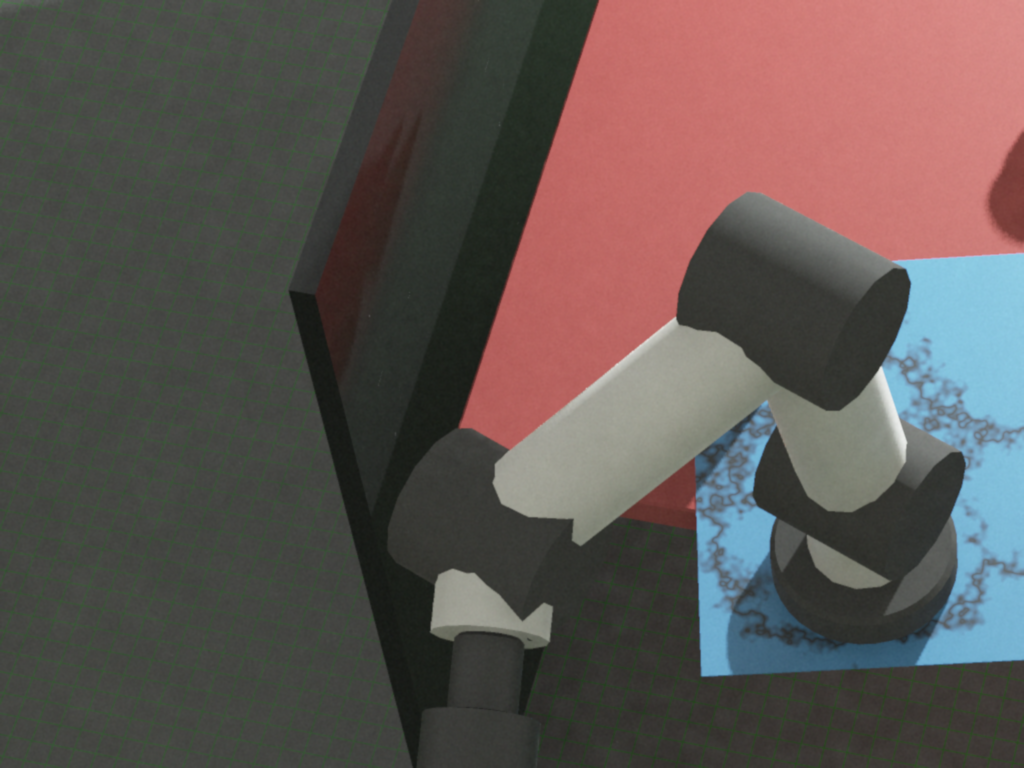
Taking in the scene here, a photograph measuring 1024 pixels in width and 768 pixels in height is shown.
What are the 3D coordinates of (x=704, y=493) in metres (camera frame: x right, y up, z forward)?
(0.142, -0.081, 3.075)

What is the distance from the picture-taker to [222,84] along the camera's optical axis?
4.276m

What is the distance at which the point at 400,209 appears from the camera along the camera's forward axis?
3.119 m

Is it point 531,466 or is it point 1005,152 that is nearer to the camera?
point 531,466

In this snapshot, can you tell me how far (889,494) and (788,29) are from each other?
0.567m

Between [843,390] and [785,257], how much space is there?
9.6 centimetres

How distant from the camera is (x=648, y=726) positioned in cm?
381.8

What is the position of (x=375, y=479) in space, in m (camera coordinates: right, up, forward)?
(-0.104, -0.073, 3.182)

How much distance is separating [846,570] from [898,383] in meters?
0.206

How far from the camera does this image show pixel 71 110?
4278 mm

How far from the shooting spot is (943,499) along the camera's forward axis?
2.921 metres

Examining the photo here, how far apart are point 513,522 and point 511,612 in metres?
0.059

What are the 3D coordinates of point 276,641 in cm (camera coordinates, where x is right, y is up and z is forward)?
(-22.1, -24.2, 390.8)

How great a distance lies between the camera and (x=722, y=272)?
8.611 feet

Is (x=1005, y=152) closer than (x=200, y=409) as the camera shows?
Yes

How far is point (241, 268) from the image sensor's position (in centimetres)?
414.7

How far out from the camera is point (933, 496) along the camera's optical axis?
114.14 inches

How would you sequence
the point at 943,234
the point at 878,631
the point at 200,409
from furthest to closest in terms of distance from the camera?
the point at 200,409 > the point at 943,234 > the point at 878,631

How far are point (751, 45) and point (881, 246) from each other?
222mm

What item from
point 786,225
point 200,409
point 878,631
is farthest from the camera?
point 200,409

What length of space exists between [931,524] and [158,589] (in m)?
1.209

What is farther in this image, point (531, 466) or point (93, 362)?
point (93, 362)

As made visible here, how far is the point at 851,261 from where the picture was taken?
2.614 meters
